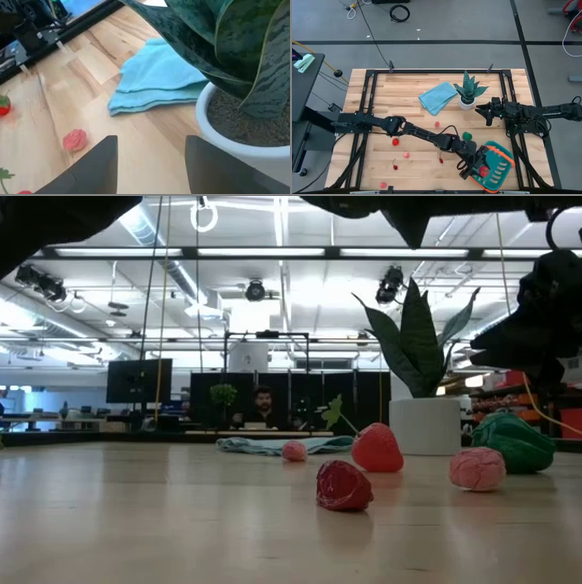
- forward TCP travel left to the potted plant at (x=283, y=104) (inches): 1.9
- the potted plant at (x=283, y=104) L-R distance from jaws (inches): right by 3.1
